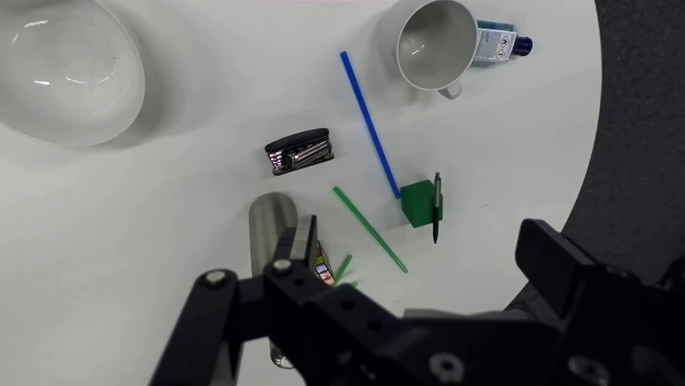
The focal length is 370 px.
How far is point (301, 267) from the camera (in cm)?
11.6
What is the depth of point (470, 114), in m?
0.55
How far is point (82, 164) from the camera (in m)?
0.46
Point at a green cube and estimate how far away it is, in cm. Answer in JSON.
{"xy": [418, 202], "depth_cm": 56.3}
